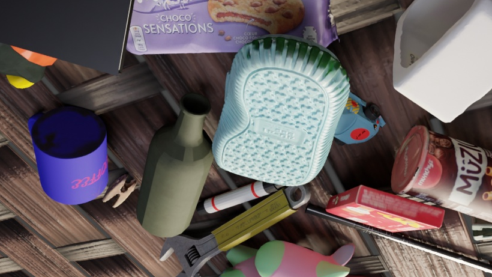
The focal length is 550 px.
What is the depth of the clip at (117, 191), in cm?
72.4
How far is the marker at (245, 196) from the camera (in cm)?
67.8
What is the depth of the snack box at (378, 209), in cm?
59.9
